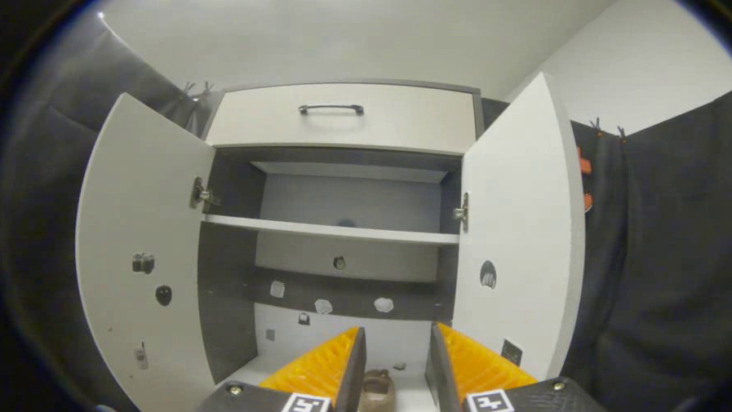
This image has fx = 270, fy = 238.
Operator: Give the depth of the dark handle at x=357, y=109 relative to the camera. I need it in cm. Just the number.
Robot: 43.1
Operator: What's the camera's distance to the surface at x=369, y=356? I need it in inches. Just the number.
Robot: 23.8
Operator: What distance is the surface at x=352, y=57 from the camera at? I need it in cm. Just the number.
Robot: 189.8
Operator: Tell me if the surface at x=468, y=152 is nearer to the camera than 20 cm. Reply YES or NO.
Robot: NO.
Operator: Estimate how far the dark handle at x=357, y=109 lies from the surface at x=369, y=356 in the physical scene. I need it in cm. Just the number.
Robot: 67.4
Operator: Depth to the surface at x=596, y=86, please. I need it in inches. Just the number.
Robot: 39.1
